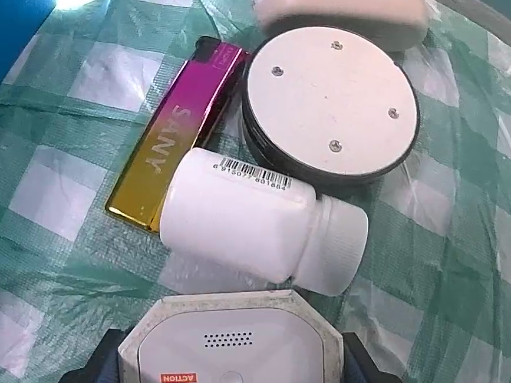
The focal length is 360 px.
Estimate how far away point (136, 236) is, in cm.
12.6
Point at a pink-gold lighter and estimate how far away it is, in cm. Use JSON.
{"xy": [181, 130], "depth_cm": 12.0}
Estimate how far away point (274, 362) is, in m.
0.10
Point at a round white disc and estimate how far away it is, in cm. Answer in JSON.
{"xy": [331, 106], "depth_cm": 10.3}
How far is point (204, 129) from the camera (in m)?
0.12
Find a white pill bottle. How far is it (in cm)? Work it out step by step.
Pixel: (251, 224)
Edge pixels: (167, 192), (361, 259)
Span in pixels = sqrt((361 - 167)**2 + (259 - 192)**2) = 205 px
Real span ~ 5.8 cm
Distance from the camera = focal length * real span / span in pixels = 360 * 5.8 / 205 = 10.2 cm
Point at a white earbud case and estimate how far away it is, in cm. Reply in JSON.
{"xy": [340, 3], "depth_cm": 10.6}
